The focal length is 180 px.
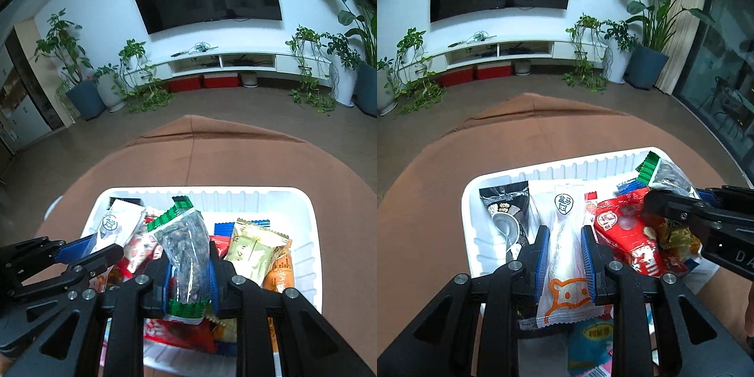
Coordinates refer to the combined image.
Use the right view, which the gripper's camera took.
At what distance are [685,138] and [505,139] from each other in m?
1.757

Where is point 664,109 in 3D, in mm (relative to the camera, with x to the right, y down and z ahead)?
(1122, -886, 1661)

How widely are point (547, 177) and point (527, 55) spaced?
5.529ft

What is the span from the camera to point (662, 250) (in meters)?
0.145

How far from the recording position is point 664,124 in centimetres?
145.3

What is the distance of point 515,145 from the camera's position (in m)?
0.258

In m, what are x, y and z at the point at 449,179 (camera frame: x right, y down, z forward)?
(-0.159, -0.012, 0.209)

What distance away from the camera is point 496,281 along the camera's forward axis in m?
0.065

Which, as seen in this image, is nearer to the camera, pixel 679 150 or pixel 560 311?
pixel 560 311

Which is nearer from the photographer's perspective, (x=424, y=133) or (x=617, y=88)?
(x=424, y=133)

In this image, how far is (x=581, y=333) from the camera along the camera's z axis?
99 mm

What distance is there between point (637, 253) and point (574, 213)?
0.231ft

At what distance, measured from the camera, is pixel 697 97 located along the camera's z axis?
1804 mm

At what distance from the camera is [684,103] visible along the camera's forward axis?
6.443ft

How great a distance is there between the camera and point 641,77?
169.7cm

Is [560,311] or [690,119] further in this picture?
[690,119]

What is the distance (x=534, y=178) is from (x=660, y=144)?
10.69 inches
